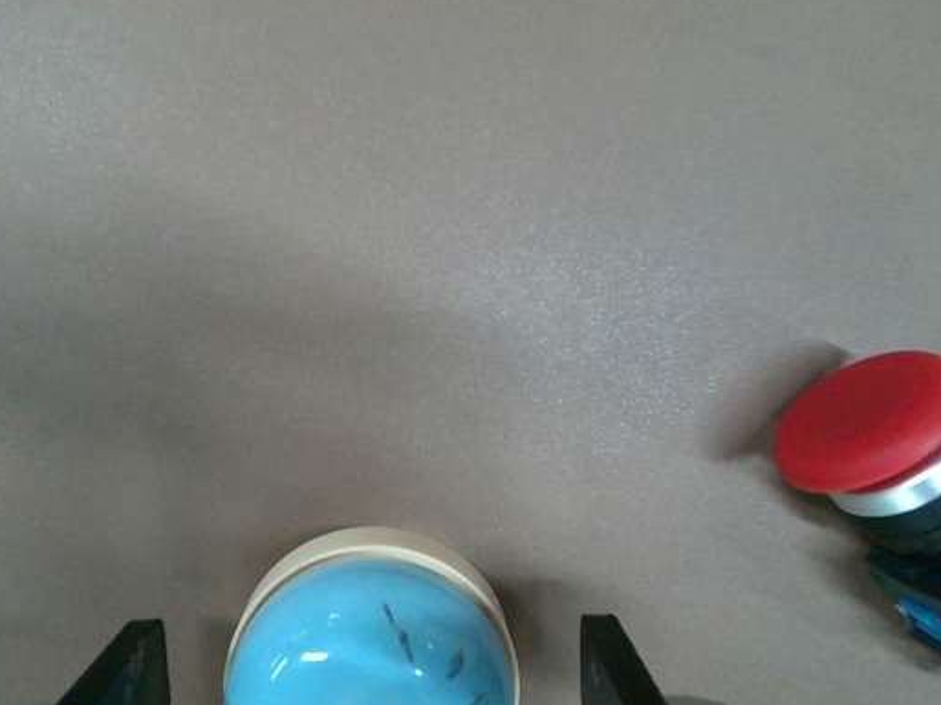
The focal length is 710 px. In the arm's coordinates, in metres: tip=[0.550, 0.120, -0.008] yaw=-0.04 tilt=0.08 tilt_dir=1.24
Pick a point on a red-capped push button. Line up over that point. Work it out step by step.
Red-capped push button: pixel (874, 422)
Spot straight below the gripper: (373, 630)
Gap right in the image ≈ 0.099 m
Gap up in the image ≈ 0.050 m
Image right, in the arm's axes = (cos(yaw), sin(yaw)) = (cos(-0.04), sin(-0.04)) = (0.999, -0.040)
Image up, in the arm's axes = (-sin(yaw), cos(yaw)) = (0.040, 0.999)
Move = gap right × image right + gap up × image up = 0.099 × (0.999, -0.040) + 0.050 × (0.040, 0.999) = (0.101, 0.046) m
Goal = tip + move = (0.550, 0.120) + (0.101, 0.046) = (0.651, 0.166) m
Distance to move = √(0.101² + 0.046²) = 0.111 m
Lined up before the move (within 0.02 m)? 0.111 ≥ 0.02, so no
